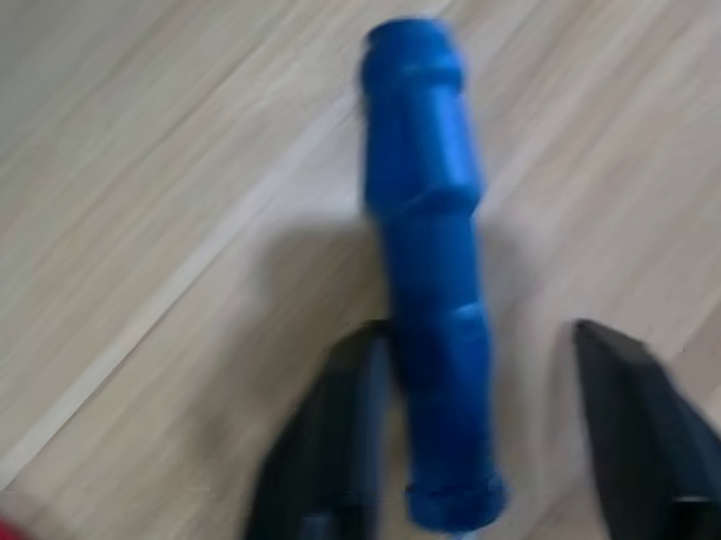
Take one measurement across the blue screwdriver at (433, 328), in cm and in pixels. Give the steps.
True size ≈ 9.0 cm
Endpoints: (411, 20), (449, 536)
Apparent size = sqrt((449 - 411)^2 + (536 - 20)^2) = 517 px
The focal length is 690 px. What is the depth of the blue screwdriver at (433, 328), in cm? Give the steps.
Distance from the camera = focal length * true size / apparent size = 690 * 9.0 / 517 = 12.0 cm
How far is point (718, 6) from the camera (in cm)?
13.9
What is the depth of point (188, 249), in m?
0.13
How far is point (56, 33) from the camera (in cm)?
12.2
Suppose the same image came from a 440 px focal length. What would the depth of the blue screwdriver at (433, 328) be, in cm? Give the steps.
Distance from the camera = focal length * true size / apparent size = 440 * 9.0 / 517 = 7.7 cm
